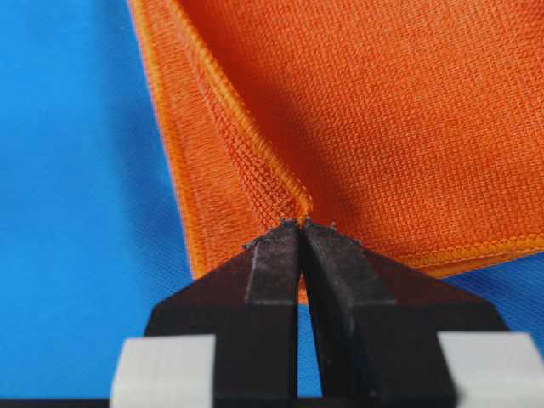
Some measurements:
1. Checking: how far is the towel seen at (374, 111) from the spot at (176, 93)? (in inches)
Approximately 2.8 in
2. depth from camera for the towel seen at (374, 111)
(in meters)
Approximately 0.183 m
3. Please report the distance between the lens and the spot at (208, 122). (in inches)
Approximately 7.6 in
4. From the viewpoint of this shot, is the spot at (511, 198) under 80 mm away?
No
